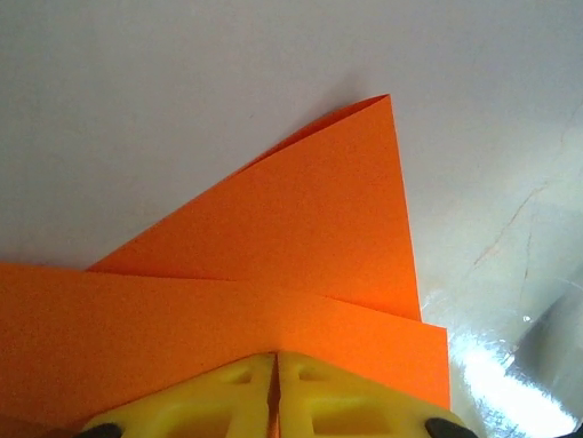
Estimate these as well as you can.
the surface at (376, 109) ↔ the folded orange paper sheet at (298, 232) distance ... 3 cm.
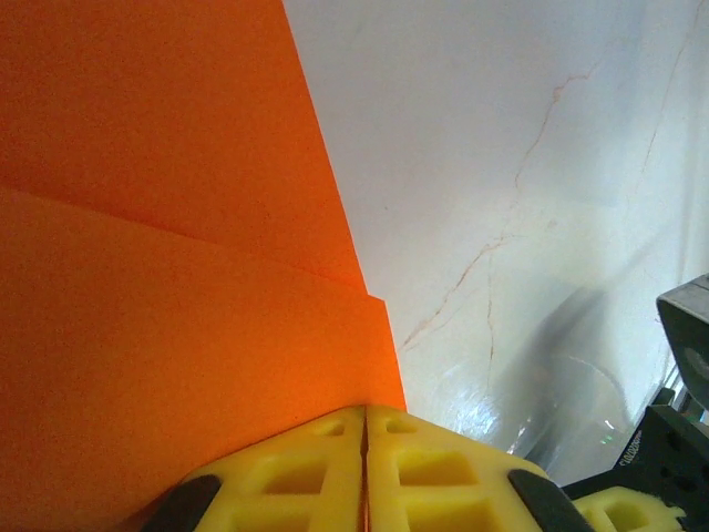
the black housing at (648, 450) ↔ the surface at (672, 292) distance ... 8 cm.
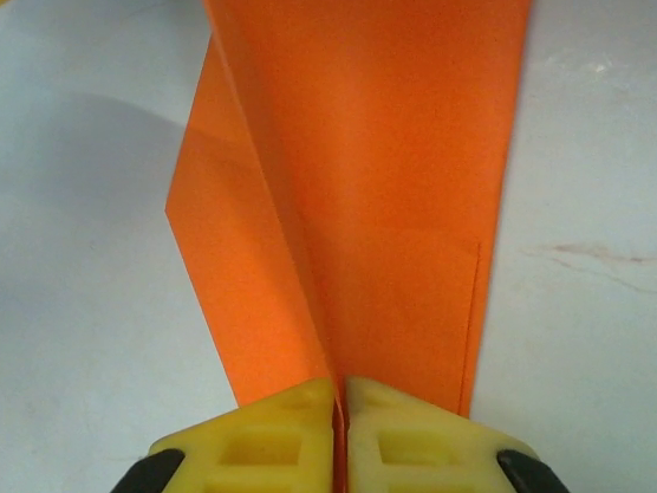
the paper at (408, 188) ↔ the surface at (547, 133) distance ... 3 cm.
